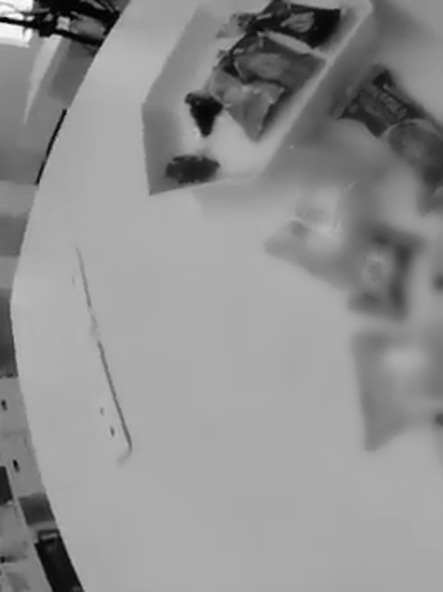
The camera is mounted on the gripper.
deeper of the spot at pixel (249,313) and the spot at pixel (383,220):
The spot at pixel (249,313).
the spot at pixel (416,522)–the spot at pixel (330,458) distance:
5.8 centimetres.
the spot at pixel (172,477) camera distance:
28.5 centimetres.
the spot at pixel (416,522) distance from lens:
12.8 centimetres.
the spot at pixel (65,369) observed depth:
52.0 centimetres.
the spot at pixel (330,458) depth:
17.0 centimetres.
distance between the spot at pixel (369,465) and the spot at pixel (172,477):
19.2 centimetres.
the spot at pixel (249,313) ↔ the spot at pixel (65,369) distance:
40.6 centimetres.
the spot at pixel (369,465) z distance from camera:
15.2 centimetres.
